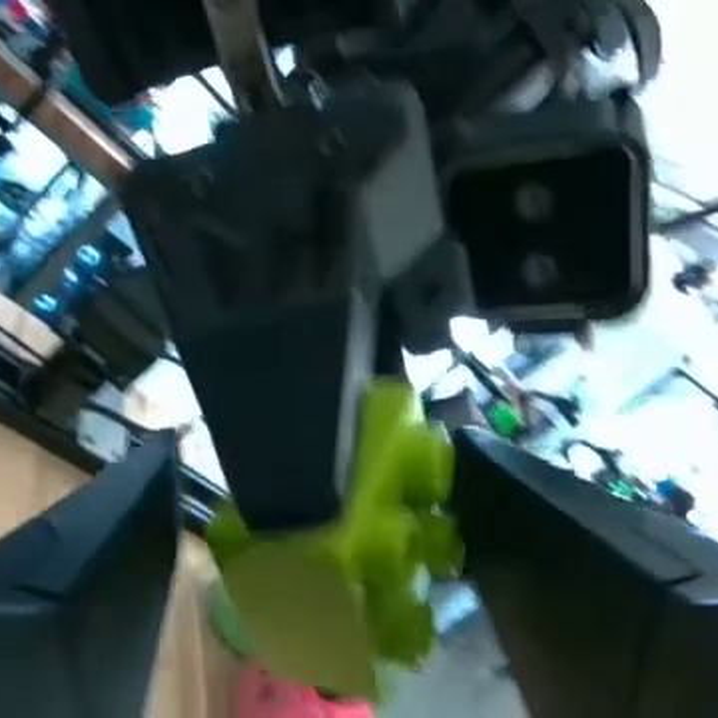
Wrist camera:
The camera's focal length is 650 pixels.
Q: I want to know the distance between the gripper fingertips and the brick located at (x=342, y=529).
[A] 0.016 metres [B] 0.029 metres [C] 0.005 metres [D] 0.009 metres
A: B
